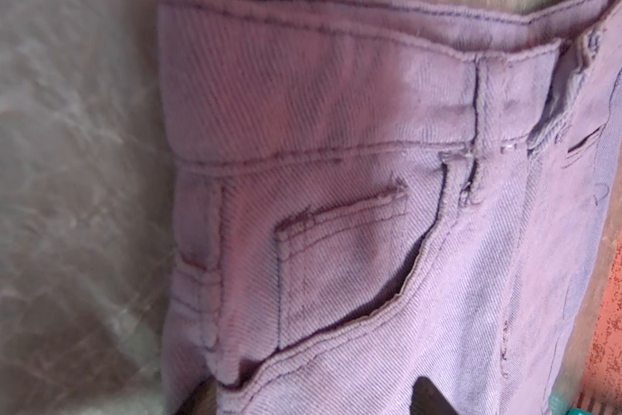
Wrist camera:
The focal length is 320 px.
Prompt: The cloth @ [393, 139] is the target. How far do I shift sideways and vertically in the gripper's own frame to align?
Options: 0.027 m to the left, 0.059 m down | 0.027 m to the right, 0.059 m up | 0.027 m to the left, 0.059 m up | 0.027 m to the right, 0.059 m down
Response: 0.027 m to the right, 0.059 m up

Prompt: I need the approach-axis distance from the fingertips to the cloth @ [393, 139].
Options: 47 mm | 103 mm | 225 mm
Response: 47 mm

